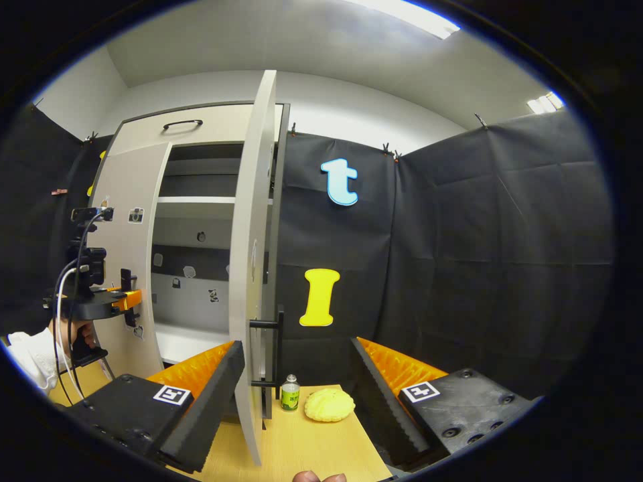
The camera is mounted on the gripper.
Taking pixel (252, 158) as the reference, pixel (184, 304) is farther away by 42.7 cm.
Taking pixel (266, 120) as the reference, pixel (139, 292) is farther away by 11.9 cm.
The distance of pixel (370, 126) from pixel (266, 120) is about 116.2 cm.
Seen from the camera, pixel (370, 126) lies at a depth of 108.9 cm.
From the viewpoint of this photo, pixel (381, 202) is 99.1 cm away.
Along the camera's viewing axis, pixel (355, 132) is 105.7 cm out.
